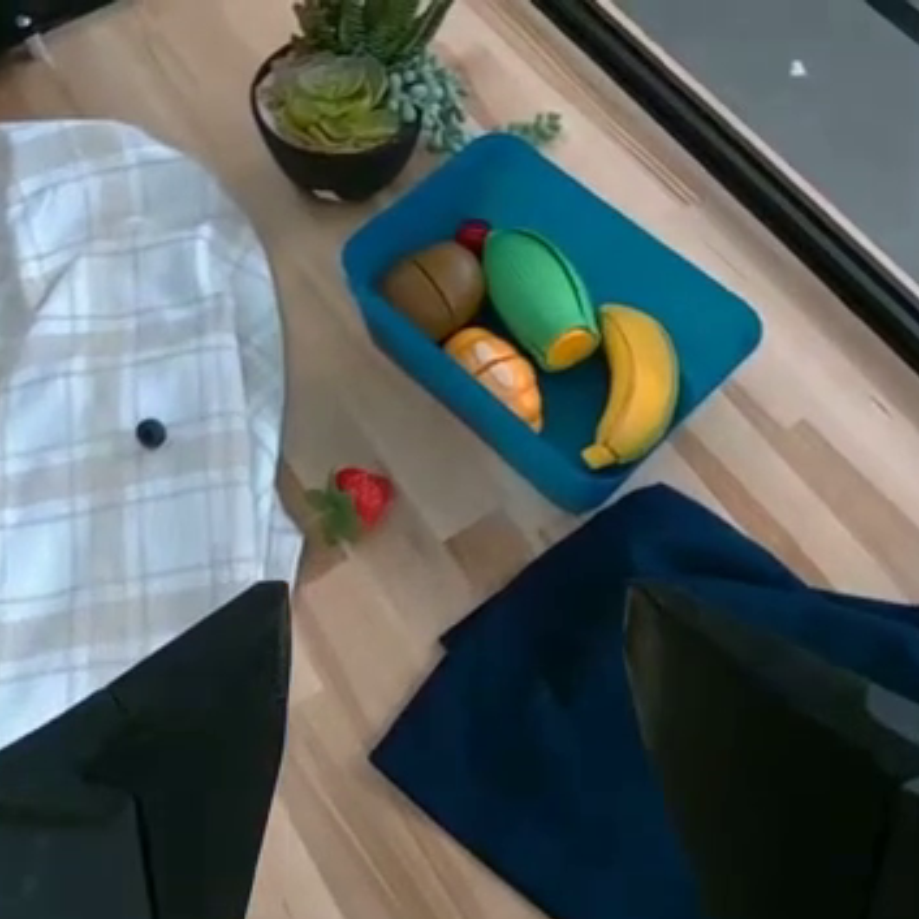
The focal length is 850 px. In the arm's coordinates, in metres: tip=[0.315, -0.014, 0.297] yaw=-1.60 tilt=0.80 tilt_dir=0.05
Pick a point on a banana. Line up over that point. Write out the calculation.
Banana: at (641, 355)
Where the gripper would land: (461, 792)
Error right in the picture ≈ 0.100 m
Error up in the picture ≈ 0.212 m
Picture right, in the arm's axes = (cos(yaw), sin(yaw)) = (cos(-1.60), sin(-1.60)) = (-0.029, -1.000)
Picture up, in the arm's axes = (-sin(yaw), cos(yaw)) = (1.000, -0.029)
Move = error right × picture right + error up × picture up = 0.100 × (-0.029, -1.000) + 0.212 × (1.000, -0.029) = (0.209, -0.106) m
Goal = tip + move = (0.315, -0.014) + (0.209, -0.106) = (0.524, -0.120) m
Length of the move = √(0.209² + (-0.106)²) = 0.234 m
Already lined up (within 0.02 m)? 0.234 ≥ 0.02, so no
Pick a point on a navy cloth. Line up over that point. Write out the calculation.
Navy cloth: at (508, 751)
Where the gripper would land: (461, 792)
Error right in the picture ≈ 0.022 m
Error up in the picture ≈ 0.018 m
Picture right, in the arm's axes = (cos(yaw), sin(yaw)) = (cos(-1.60), sin(-1.60)) = (-0.029, -1.000)
Picture up, in the arm's axes = (-sin(yaw), cos(yaw)) = (1.000, -0.029)
Move = error right × picture right + error up × picture up = 0.022 × (-0.029, -1.000) + 0.018 × (1.000, -0.029) = (0.017, -0.023) m
Goal = tip + move = (0.315, -0.014) + (0.017, -0.023) = (0.332, -0.037) m
Length of the move = √(0.017² + (-0.023)²) = 0.029 m
Already lined up (within 0.02 m)? 0.029 ≥ 0.02, so no
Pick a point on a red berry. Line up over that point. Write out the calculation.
Red berry: at (472, 233)
Where the gripper would land: (461, 792)
Error right in the picture ≈ 0.015 m
Error up in the picture ≈ 0.301 m
Picture right, in the arm's axes = (cos(yaw), sin(yaw)) = (cos(-1.60), sin(-1.60)) = (-0.029, -1.000)
Picture up, in the arm's axes = (-sin(yaw), cos(yaw)) = (1.000, -0.029)
Move = error right × picture right + error up × picture up = 0.015 × (-0.029, -1.000) + 0.301 × (1.000, -0.029) = (0.301, -0.024) m
Goal = tip + move = (0.315, -0.014) + (0.301, -0.024) = (0.616, -0.038) m
Length of the move = √(0.301² + (-0.024)²) = 0.302 m
Already lined up (within 0.02 m)? 0.302 ≥ 0.02, so no
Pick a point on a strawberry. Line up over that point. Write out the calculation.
Strawberry: at (352, 503)
Where the gripper would land: (461, 792)
Error right in the picture ≈ -0.050 m
Error up in the picture ≈ 0.132 m
Picture right, in the arm's axes = (cos(yaw), sin(yaw)) = (cos(-1.60), sin(-1.60)) = (-0.029, -1.000)
Picture up, in the arm's axes = (-sin(yaw), cos(yaw)) = (1.000, -0.029)
Move = error right × picture right + error up × picture up = -0.050 × (-0.029, -1.000) + 0.132 × (1.000, -0.029) = (0.133, 0.046) m
Goal = tip + move = (0.315, -0.014) + (0.133, 0.046) = (0.448, 0.032) m
Length of the move = √(0.133² + 0.046²) = 0.141 m
Already lined up (within 0.02 m)? 0.141 ≥ 0.02, so no
